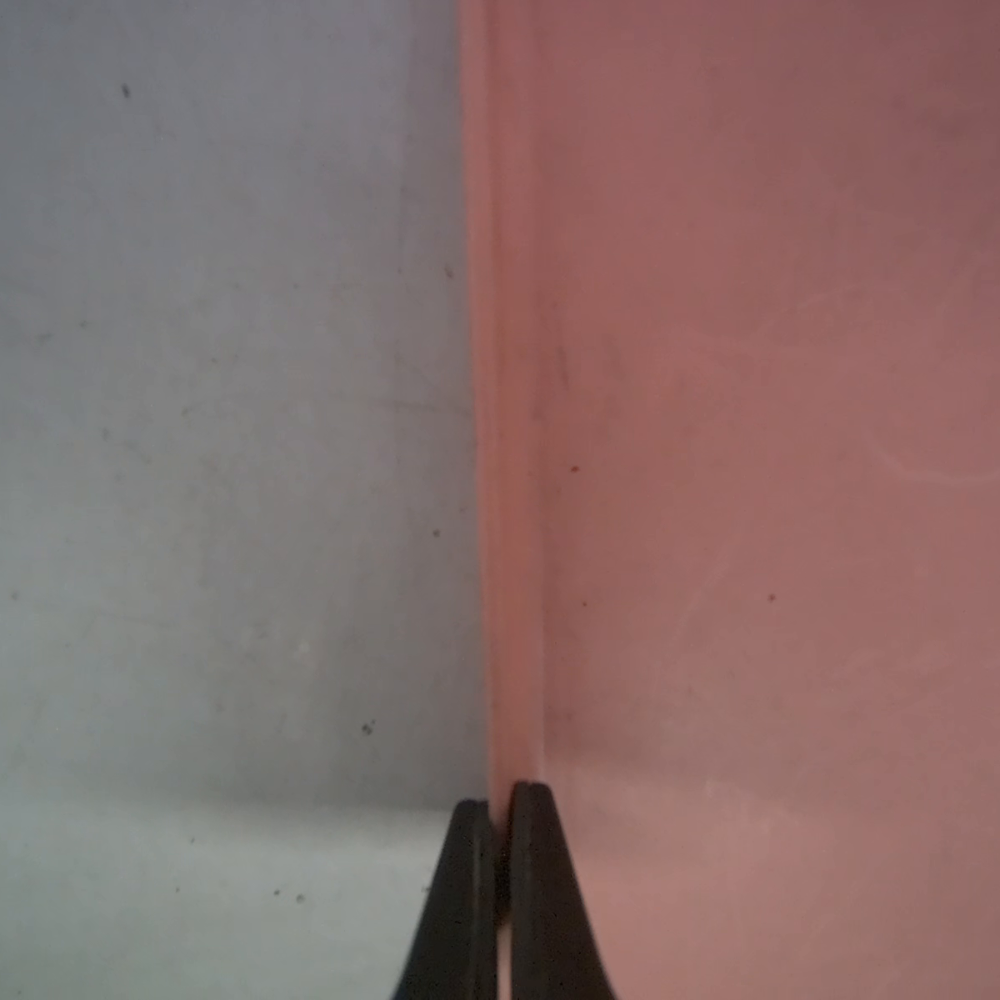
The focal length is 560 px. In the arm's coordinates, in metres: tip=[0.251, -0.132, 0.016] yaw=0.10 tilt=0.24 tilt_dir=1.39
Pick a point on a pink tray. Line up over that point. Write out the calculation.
Pink tray: at (861, 244)
Spot straight below the gripper: (457, 790)
Gap right in the picture ≈ 0.058 m
Gap up in the picture ≈ 0.086 m
Picture right, in the arm's axes = (cos(yaw), sin(yaw)) = (cos(0.10), sin(0.10)) = (0.995, 0.100)
Picture up, in the arm's axes = (-sin(yaw), cos(yaw)) = (-0.100, 0.995)
Move = gap right × picture right + gap up × picture up = 0.058 × (0.995, 0.100) + 0.086 × (-0.100, 0.995) = (0.049, 0.091) m
Goal = tip + move = (0.251, -0.132) + (0.049, 0.091) = (0.300, -0.041) m
Distance to move = √(0.049² + 0.091²) = 0.103 m
Lined up already (within 0.02 m)? 0.103 ≥ 0.02, so no
